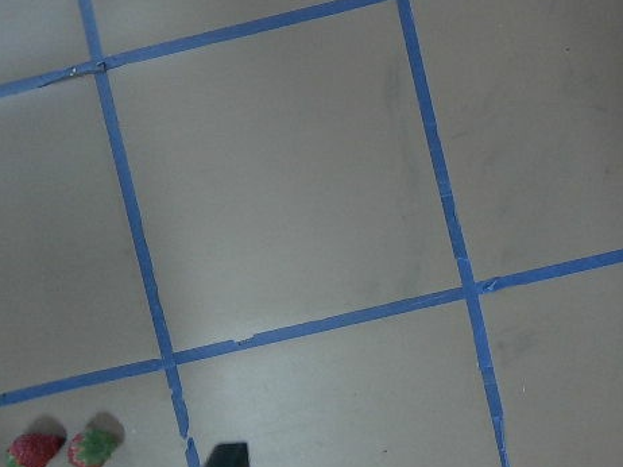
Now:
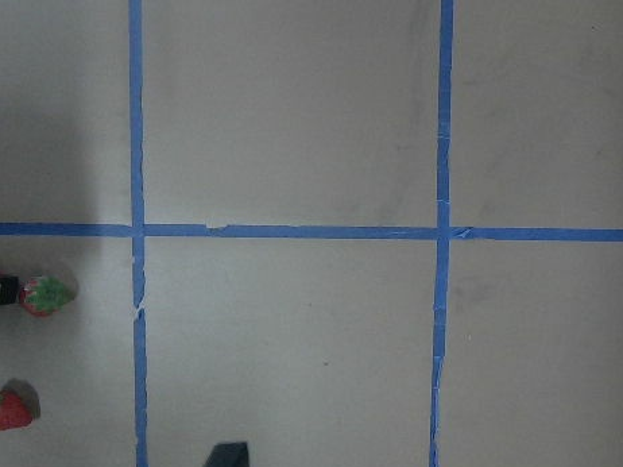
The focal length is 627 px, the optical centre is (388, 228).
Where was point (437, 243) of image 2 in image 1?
[467, 302]
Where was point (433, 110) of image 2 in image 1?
[429, 171]
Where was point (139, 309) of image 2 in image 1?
[188, 439]
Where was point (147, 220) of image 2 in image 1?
[175, 349]
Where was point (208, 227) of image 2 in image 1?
[236, 341]
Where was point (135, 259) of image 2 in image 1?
[172, 390]
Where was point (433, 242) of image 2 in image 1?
[462, 302]
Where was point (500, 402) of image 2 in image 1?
[573, 449]
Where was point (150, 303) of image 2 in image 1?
[196, 430]
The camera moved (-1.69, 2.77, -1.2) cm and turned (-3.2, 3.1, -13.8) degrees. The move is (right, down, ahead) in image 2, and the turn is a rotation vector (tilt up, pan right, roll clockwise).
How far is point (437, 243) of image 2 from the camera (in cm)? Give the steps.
Same point in image 1: (467, 302)
Lens distortion: small
With the camera's turn undone = (467, 302) rotated by (3.2, -3.1, 13.8) degrees = (417, 279)
Shift in y = 279 - 243 = 36 px
Pixels from centre = 279 - 228 = 51 px
Depth = (focal length × move down - pixels from centre × move ahead) / shift = (627 × 2.77 - 51 × (-1.2)) / 36 = (1736.79 - (-61.2)) / 36 = 1797.99 / 36 = 49.9 cm
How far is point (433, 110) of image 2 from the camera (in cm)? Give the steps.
Same point in image 1: (429, 171)
Lens distortion: small
With the camera's turn undone = (429, 171) rotated by (3.2, -3.1, 13.8) degrees = (412, 143)
Shift in y = 143 - 110 = 33 px
Pixels from centre = 143 - 228 = -85 px
Depth = (focal length × move down - pixels from centre × move ahead) / shift = (627 × 2.77 - (-85) × (-1.2)) / 33 = (1736.79 - 102) / 33 = 1634.79 / 33 = 49.5 cm
